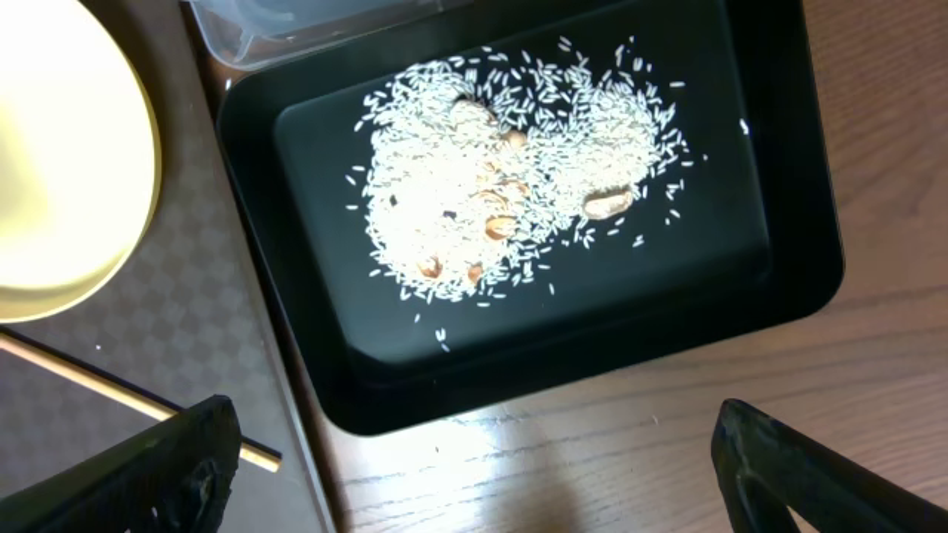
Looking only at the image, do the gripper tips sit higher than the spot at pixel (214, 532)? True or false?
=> true
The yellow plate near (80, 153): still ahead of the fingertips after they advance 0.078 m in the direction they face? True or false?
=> true
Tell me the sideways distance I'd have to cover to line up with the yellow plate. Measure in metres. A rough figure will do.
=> left 0.21 m
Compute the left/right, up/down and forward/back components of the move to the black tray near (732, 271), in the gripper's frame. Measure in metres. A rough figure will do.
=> right 0.15 m; down 0.05 m; forward 0.18 m
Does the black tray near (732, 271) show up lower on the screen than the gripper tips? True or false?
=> false
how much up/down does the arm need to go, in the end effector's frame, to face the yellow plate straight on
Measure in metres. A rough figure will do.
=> up 0.02 m
